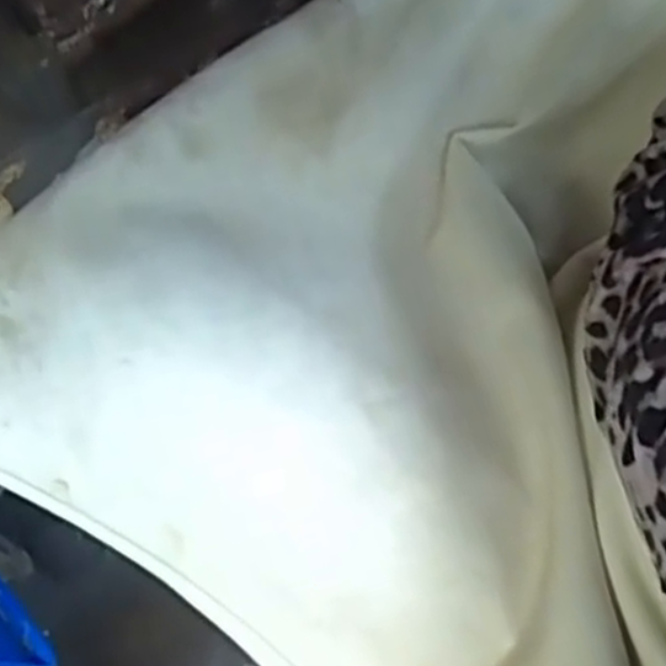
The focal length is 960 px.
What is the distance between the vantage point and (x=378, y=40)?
0.453 m

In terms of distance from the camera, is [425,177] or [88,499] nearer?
[88,499]

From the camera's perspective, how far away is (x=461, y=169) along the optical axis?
1.597 ft

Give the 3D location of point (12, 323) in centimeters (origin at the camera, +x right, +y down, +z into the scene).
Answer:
(-13.3, -0.4, 38.8)

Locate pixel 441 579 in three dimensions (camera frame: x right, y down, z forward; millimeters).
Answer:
(39, 90, 351)

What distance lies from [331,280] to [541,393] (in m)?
0.102

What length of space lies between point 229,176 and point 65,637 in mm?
813

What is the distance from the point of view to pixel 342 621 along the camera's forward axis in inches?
14.23

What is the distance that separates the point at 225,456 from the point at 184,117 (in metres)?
0.147

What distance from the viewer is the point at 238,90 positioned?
42.0 centimetres

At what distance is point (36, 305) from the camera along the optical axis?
0.381 meters

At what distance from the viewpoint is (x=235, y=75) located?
42.1cm

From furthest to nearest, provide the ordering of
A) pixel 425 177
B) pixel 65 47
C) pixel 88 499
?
pixel 65 47, pixel 425 177, pixel 88 499

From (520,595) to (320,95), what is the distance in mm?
239

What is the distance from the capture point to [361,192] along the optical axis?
47.4cm

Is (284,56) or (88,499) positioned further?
(284,56)

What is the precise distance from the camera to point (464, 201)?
1.573 ft

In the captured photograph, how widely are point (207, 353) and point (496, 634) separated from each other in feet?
0.492

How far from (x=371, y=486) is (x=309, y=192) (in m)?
0.160

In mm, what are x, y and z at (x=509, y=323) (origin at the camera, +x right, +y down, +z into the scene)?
(73, -4, 405)

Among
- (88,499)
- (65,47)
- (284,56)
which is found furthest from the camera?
(65,47)

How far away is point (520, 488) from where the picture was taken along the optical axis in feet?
1.185
